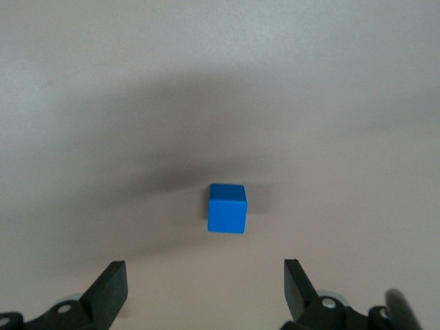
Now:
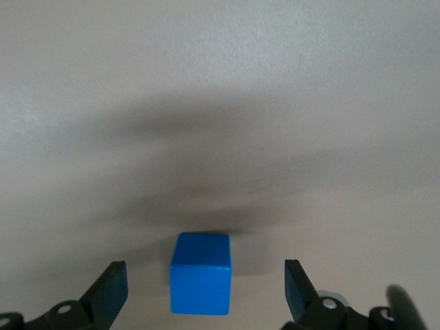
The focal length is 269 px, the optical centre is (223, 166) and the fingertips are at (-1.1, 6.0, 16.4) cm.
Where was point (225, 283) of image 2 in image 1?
[242, 212]
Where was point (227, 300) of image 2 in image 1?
[243, 223]
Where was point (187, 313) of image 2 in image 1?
[218, 230]
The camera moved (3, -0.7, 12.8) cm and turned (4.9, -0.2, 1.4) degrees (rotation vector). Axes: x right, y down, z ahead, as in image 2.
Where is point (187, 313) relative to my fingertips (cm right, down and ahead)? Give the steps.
Match in image 1: (218, 230)
Lens distortion: small
Corrected for the turn = (218, 230) rotated by (-4.9, 0.2, -1.4) degrees = (221, 255)
Shift in y = 255 − 313 = -58 px
Pixels from centre = 255 − 166 = 89 px
Depth = (focal length × move down − pixels from centre × move ahead) ÷ shift = (269 × (-0.7) − 89 × 12.8) ÷ (-58) = (-188.3 − 1139.2) ÷ (-58) = -1327.5 ÷ (-58) = 22.9 cm
Right of the camera = (x − centre x) × depth ÷ focal length = (187 − 223) × 22.9 ÷ 269 = -3.1 cm
Down from the camera = (y − centre y) × depth ÷ focal length = (313 − 166) × 22.9 ÷ 269 = 12.5 cm
Offset = (right, down, depth) − fingertips = (-3.1, 12.5, 22.9) − (-1.1, 6.0, 16.4) = (-2.0, 6.5, 6.5) cm
Is that point where the fingertips would close? no
